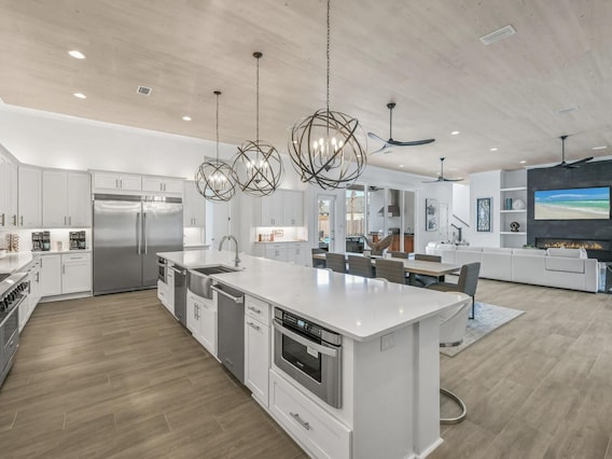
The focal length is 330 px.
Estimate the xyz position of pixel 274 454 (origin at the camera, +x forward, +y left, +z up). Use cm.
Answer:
(211, 21, -144)

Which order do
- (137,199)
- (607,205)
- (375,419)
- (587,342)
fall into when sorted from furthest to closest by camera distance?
(607,205) > (137,199) > (587,342) > (375,419)

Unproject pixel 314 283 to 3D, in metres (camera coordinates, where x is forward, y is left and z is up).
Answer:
(2.86, -0.07, -0.47)

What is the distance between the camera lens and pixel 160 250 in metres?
6.28

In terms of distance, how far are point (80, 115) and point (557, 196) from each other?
38.8ft

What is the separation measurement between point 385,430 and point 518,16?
3555mm

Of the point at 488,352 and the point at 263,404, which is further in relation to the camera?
the point at 488,352

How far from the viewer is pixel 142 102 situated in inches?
191

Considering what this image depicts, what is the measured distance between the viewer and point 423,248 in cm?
1217

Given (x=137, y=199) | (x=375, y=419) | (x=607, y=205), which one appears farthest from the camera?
(x=607, y=205)

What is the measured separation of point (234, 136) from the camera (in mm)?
6778

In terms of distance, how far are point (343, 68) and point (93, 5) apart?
8.23 feet

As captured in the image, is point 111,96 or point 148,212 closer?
point 111,96

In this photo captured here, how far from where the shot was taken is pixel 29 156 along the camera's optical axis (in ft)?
17.3

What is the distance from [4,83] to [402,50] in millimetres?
5030

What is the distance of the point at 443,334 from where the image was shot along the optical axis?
2.61m

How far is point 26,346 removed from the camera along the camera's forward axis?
3.53 m

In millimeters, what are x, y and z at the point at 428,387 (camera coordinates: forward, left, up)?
(2150, -780, -1012)

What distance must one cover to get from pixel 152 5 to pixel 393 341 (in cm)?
327

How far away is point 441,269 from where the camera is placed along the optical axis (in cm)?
448

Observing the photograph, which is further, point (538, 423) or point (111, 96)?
point (111, 96)

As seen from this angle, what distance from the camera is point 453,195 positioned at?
48.2 feet

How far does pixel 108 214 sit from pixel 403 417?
5.70 m
